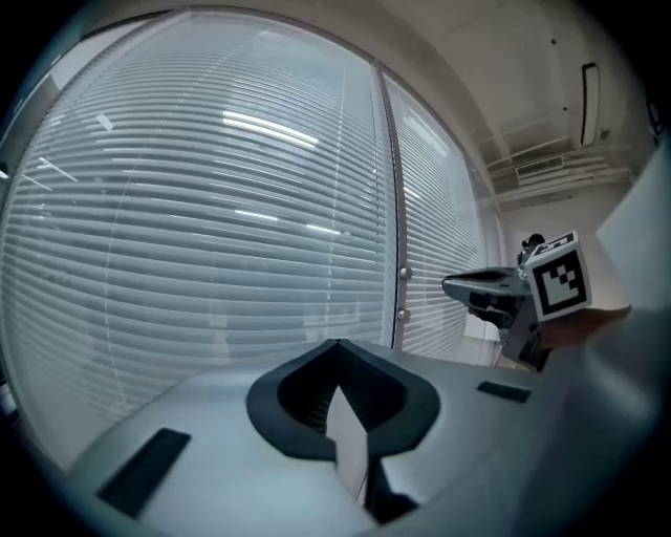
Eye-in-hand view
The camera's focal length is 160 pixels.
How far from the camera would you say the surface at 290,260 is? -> 22.6cm
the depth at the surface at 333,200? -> 27.0cm
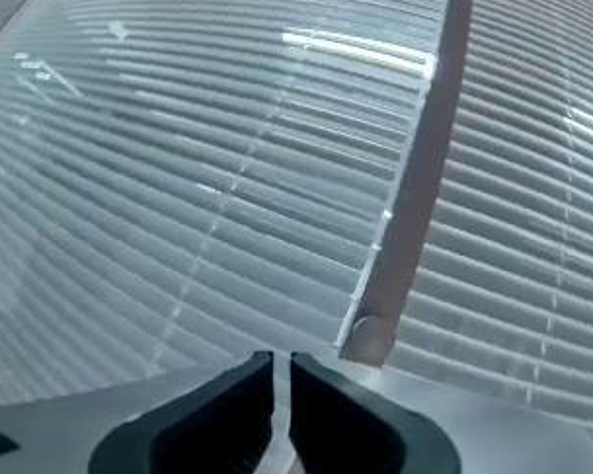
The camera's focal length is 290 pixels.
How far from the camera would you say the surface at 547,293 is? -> 21.4cm
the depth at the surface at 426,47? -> 29.0cm
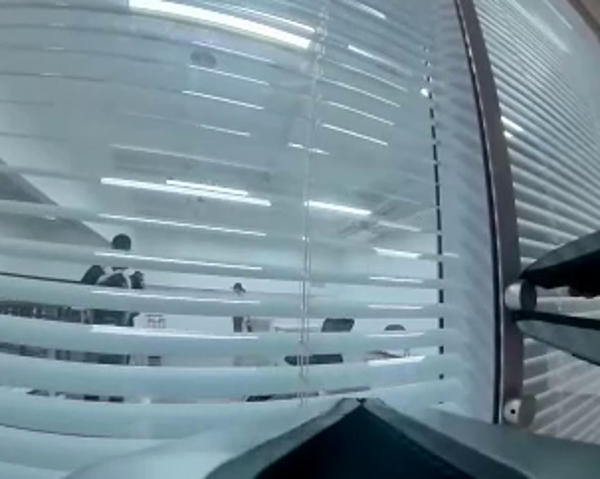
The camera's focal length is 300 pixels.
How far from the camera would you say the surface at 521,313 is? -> 18.8cm
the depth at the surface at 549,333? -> 16.0cm
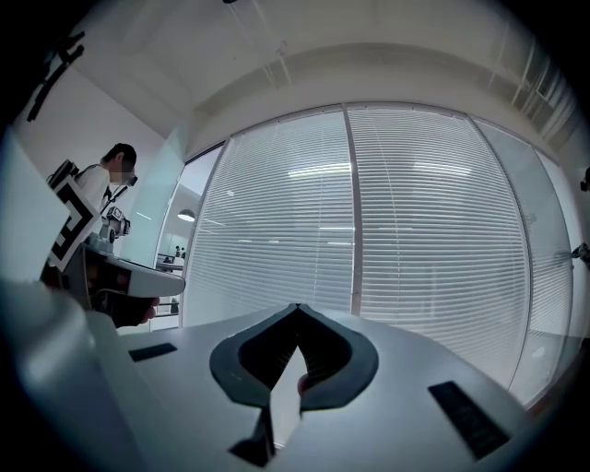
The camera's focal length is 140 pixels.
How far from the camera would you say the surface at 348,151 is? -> 71.3cm
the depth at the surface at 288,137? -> 93.5cm
